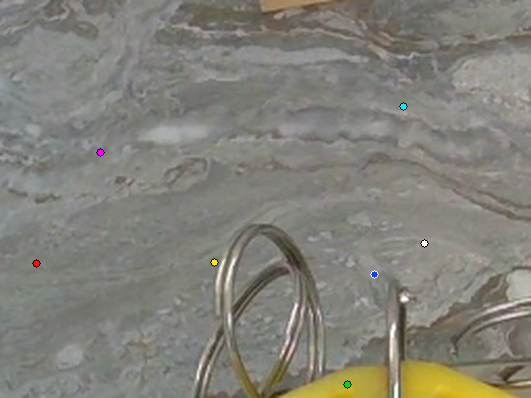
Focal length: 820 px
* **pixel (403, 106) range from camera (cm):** 38.1
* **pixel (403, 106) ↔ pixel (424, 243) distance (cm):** 7.8
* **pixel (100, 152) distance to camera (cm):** 39.5
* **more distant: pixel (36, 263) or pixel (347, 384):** pixel (36, 263)
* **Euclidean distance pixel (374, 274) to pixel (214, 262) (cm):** 6.7
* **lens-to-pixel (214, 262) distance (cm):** 34.7
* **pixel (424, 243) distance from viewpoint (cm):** 33.5
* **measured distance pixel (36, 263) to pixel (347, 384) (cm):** 29.4
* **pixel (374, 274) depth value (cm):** 33.0
